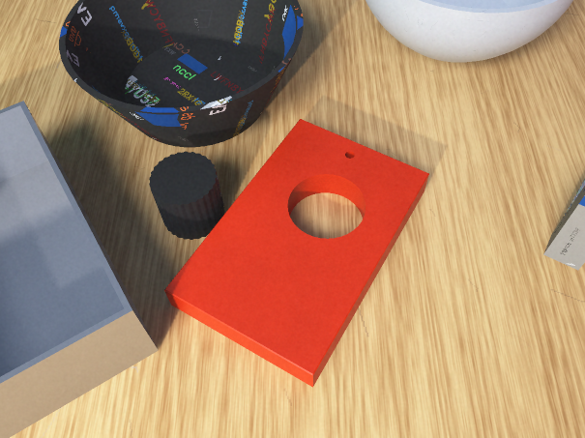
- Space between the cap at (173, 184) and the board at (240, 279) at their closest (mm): 6
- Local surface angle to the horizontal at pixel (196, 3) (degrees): 67
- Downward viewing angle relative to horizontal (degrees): 57
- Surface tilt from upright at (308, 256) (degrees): 90
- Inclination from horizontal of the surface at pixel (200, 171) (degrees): 0
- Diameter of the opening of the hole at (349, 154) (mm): 5
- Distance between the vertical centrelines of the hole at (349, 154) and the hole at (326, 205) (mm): 33
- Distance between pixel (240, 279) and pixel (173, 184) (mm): 54
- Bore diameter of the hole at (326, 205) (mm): 37
